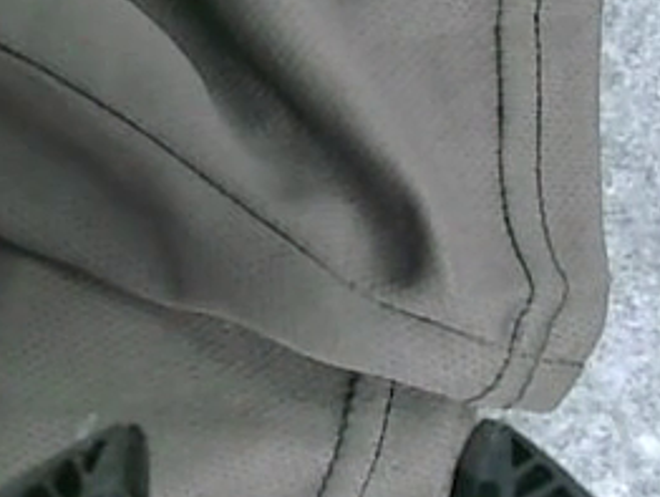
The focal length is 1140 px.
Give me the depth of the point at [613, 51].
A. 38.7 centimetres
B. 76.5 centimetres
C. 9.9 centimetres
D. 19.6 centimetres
D
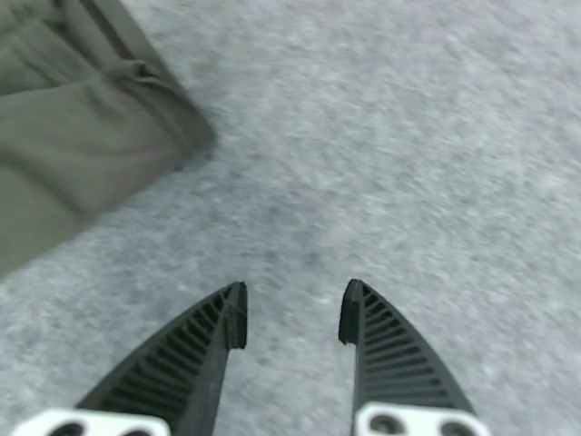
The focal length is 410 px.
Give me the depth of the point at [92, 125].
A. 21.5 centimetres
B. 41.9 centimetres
A
